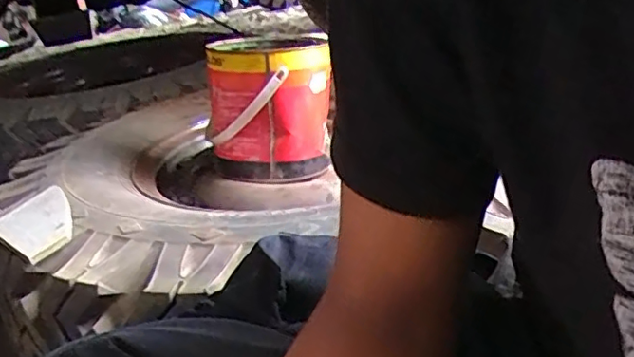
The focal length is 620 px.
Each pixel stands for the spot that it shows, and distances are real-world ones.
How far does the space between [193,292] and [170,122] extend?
0.511m

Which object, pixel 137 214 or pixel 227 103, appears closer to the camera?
pixel 137 214

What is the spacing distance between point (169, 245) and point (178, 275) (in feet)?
0.150

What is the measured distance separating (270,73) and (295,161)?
0.116m

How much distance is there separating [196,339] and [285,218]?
19.2 cm

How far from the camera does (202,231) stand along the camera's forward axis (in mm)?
546

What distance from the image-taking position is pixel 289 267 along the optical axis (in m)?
0.444

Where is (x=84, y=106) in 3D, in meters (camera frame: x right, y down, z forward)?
(-0.386, -0.119, 1.029)

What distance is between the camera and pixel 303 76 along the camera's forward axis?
0.708 m

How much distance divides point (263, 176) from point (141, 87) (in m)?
0.458

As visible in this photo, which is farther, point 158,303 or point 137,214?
point 137,214

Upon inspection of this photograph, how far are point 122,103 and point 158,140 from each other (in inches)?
7.85

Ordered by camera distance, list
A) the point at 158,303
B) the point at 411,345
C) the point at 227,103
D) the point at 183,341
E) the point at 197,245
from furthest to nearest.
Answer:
the point at 227,103 → the point at 197,245 → the point at 158,303 → the point at 183,341 → the point at 411,345

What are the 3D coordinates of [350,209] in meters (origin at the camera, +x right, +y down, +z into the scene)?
(0.019, 0.017, 0.344)

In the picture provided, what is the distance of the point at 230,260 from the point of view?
51.2cm

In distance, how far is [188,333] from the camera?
381 mm

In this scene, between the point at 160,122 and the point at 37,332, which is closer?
the point at 37,332

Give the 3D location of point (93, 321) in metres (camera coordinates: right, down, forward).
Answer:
(-0.188, 0.120, 0.519)

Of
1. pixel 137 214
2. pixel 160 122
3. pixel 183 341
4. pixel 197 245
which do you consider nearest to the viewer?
pixel 183 341

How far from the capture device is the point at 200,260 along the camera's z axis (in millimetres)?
518

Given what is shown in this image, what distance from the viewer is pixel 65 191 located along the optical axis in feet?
2.175

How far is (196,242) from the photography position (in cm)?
53.4

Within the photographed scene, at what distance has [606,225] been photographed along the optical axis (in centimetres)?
22.5
